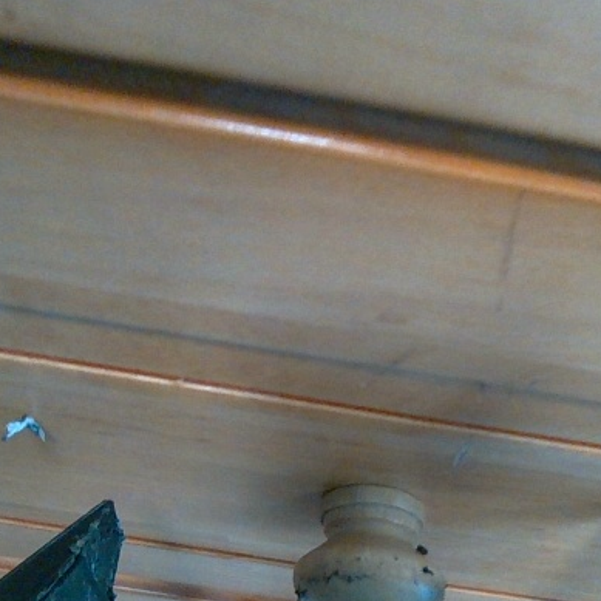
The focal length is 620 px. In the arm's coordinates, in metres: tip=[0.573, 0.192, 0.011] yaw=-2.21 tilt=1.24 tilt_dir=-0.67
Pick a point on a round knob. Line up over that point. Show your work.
Round knob: pixel (371, 560)
Where the gripper would land: (359, 514)
Error right in the picture ≈ 0.001 m
Error up in the picture ≈ -0.009 m
Picture right, in the arm's axes = (cos(yaw), sin(yaw)) = (cos(-2.21), sin(-2.21)) = (-0.597, -0.803)
Picture up, in the arm's axes = (-sin(yaw), cos(yaw)) = (0.803, -0.597)
Move = error right × picture right + error up × picture up = 0.001 × (-0.597, -0.803) + (-0.009) × (0.803, -0.597) = (-0.008, 0.005) m
Target = tip + move = (0.573, 0.192) + (-0.008, 0.005) = (0.565, 0.197) m
Distance to move = √((-0.008)² + 0.005²) = 0.009 m
Lined up already (within 0.02 m)? 0.009 < 0.02, so yes
